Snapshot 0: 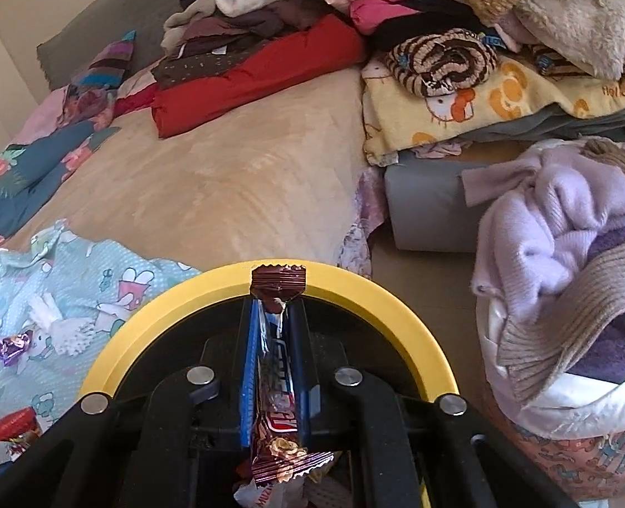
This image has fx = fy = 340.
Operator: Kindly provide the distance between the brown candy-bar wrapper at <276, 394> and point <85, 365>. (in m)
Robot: Straight line: 0.286 m.
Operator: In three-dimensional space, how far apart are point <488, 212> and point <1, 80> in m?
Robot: roughly 3.409 m
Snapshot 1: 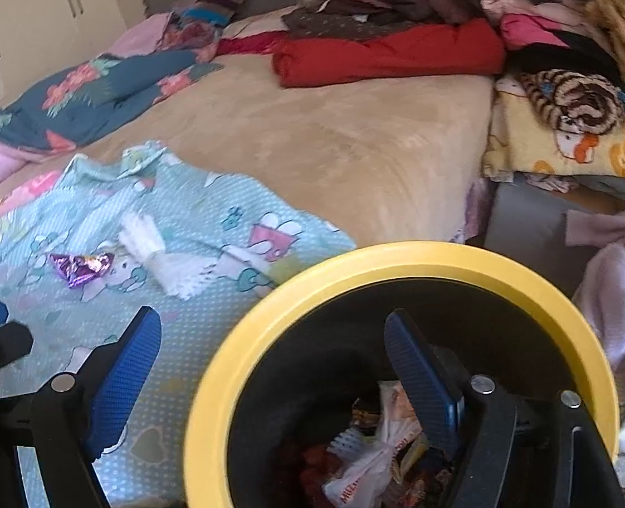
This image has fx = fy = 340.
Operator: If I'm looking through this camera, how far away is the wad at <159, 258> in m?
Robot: Close to 0.298 m.
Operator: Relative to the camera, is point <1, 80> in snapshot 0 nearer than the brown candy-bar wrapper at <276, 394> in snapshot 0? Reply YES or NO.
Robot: NO
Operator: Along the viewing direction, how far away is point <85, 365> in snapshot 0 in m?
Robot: Maybe 0.284 m.
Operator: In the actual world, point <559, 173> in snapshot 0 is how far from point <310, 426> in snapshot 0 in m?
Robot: approx 0.441 m
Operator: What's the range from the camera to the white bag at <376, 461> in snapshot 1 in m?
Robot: The depth is 0.297 m.
